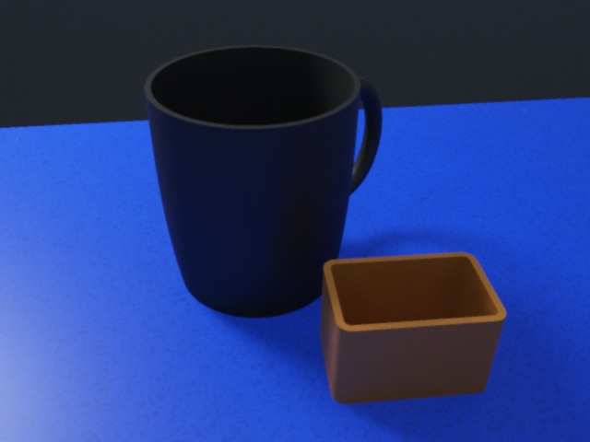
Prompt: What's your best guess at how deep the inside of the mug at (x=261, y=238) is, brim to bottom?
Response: 104 millimetres

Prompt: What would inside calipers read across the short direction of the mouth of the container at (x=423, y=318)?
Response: 38 millimetres

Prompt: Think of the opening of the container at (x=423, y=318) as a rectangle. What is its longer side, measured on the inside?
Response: 63 millimetres

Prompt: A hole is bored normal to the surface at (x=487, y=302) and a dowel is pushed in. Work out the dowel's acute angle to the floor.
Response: 1°

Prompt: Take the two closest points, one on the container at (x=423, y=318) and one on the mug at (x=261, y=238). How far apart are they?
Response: 14 millimetres

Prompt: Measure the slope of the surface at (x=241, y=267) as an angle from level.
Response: 85°

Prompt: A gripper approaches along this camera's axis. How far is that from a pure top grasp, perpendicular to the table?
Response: 55°

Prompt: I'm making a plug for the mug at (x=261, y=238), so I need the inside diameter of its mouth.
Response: 91 millimetres

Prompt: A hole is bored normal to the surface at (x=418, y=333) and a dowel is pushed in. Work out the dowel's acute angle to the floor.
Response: 0°

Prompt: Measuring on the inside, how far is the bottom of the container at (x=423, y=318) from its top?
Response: 40 millimetres

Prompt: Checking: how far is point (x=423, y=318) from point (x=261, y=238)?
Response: 90 millimetres

